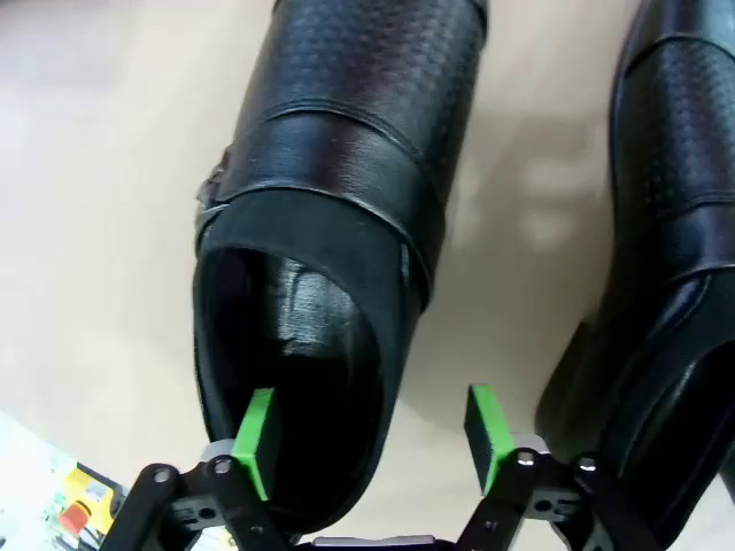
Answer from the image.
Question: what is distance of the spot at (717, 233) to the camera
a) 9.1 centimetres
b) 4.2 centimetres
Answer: a

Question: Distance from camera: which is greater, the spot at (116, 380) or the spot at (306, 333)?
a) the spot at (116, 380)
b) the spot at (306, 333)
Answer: a

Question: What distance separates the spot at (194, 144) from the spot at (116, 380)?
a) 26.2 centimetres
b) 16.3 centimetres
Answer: b

